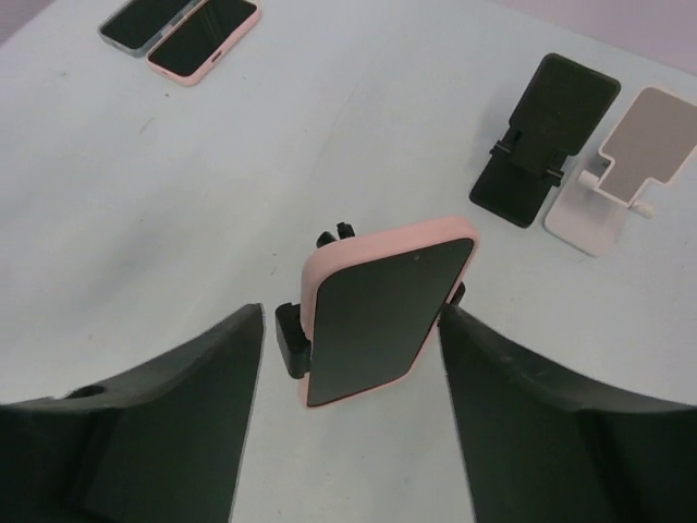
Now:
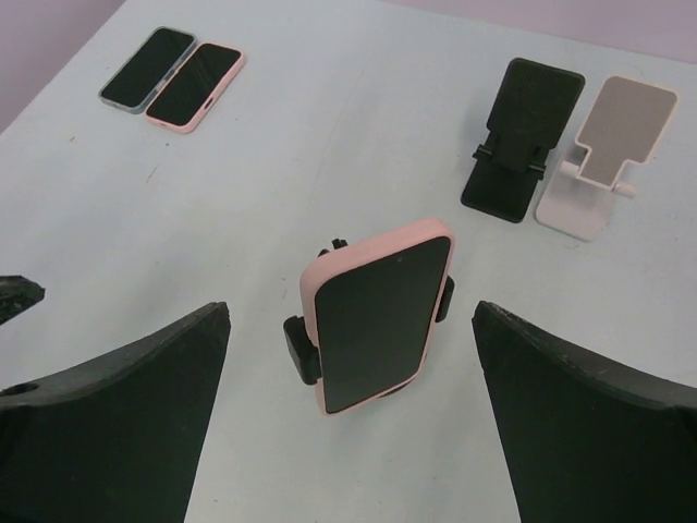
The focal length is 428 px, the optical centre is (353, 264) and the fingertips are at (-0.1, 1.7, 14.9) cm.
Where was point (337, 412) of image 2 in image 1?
[317, 406]
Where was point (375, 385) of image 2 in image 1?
[361, 383]
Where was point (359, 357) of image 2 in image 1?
[350, 357]
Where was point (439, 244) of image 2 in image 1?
[462, 246]
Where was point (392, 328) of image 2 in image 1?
[388, 330]
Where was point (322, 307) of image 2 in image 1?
[324, 300]
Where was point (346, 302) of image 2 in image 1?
[352, 297]
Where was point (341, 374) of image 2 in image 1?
[329, 369]
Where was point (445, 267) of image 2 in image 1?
[462, 271]
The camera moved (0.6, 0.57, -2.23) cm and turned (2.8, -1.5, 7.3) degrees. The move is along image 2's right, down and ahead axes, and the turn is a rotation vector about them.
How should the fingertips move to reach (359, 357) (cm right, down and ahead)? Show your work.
Match in image 1: (350, 357)
Lens distortion: small
With the camera's turn undone = (350, 357) rotated by (-2.8, 1.5, -7.3) degrees = (375, 378)
Shift in y = 378 − 357 = 21 px
Pixels from centre = 378 − 264 = 114 px
Depth = (focal length × move down − pixels from centre × move ahead) ÷ shift = (428 × 0.57 − 114 × (-2.23)) ÷ 21 = (243.96 − (-254.22)) ÷ 21 = 498.18 ÷ 21 = 23.7 cm
Right of the camera = (x − centre x) × depth ÷ focal length = (359 − 353) × 23.7 ÷ 428 = 0.3 cm
Down from the camera = (y − centre y) × depth ÷ focal length = (357 − 264) × 23.7 ÷ 428 = 5.1 cm
From the fingertips = (right, down, depth) − fingertips = (0.3, 5.1, 23.7) − (-0.1, 1.7, 14.9) = (0.4, 3.4, 8.8) cm
Would the fingertips close on that exact spot? no
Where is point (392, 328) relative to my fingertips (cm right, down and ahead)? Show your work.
Match in image 1: (388, 330)
Lens distortion: small
With the camera's turn undone = (388, 330) rotated by (-2.8, 1.5, -7.3) degrees = (409, 346)
Shift in y = 346 − 328 = 18 px
Pixels from centre = 346 − 264 = 82 px
Depth = (focal length × move down − pixels from centre × move ahead) ÷ shift = (428 × 0.57 − 82 × (-2.23)) ÷ 18 = (243.96 − (-182.86)) ÷ 18 = 426.82 ÷ 18 = 23.7 cm
Right of the camera = (x − centre x) × depth ÷ focal length = (392 − 353) × 23.7 ÷ 428 = 2.2 cm
Down from the camera = (y − centre y) × depth ÷ focal length = (328 − 264) × 23.7 ÷ 428 = 3.5 cm
From the fingertips = (right, down, depth) − fingertips = (2.2, 3.5, 23.7) − (-0.1, 1.7, 14.9) = (2.3, 1.8, 8.8) cm
Would the fingertips close on that exact spot? no
